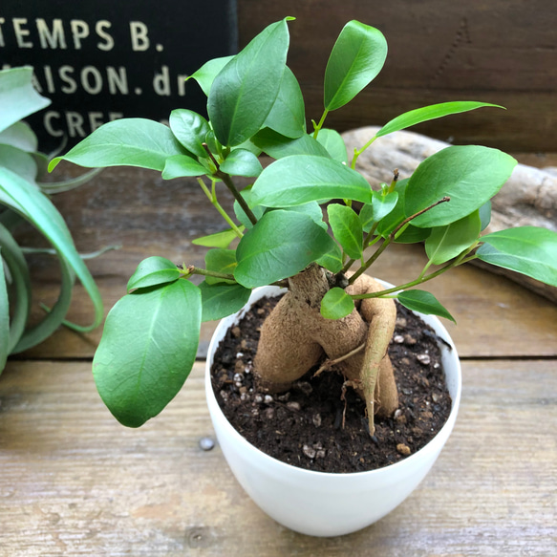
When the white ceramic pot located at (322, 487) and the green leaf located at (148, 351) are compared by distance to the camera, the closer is the green leaf.
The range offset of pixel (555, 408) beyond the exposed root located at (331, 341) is 0.104 metres.
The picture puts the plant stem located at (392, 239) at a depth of 0.309 metres.
